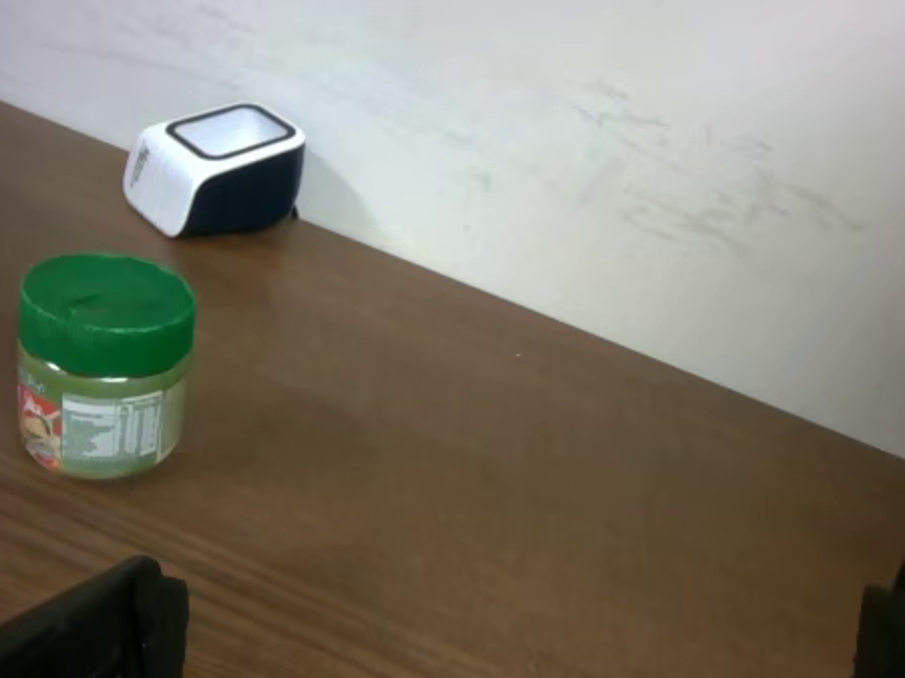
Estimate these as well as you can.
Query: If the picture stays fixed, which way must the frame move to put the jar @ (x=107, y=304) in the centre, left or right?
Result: Left.
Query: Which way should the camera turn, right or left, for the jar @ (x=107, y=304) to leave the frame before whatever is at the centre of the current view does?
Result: Right.
